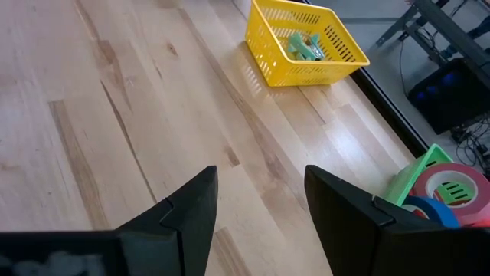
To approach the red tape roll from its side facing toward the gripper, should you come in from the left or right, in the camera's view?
left
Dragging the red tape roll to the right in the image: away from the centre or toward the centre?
away from the centre
